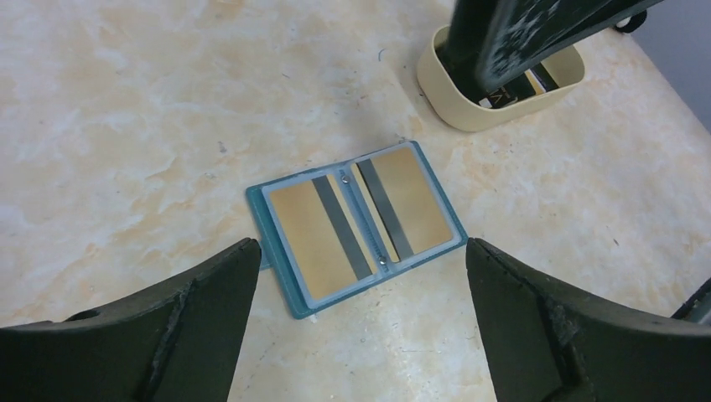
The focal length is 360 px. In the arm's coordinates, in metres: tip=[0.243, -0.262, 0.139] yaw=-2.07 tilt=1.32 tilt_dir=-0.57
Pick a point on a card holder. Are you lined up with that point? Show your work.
Card holder: at (285, 272)
Going straight down, the gripper lands at: (316, 297)
Offset right in the image ~ -0.023 m
Offset up in the image ~ 0.017 m
Image right, in the arm's axes = (cos(yaw), sin(yaw)) = (cos(-2.07), sin(-2.07)) = (-0.479, -0.878)
Image up, in the arm's axes = (-sin(yaw), cos(yaw)) = (0.878, -0.479)
Move = offset right * image right + offset up * image up = -0.023 * (-0.479, -0.878) + 0.017 * (0.878, -0.479) = (0.026, 0.012) m
Goal = tip + move = (0.243, -0.262) + (0.026, 0.012) = (0.269, -0.250) m
Distance to move = sqrt(0.026**2 + 0.012**2) = 0.029 m
Lined up (within 0.02 m)? 0.029 >= 0.02, so no
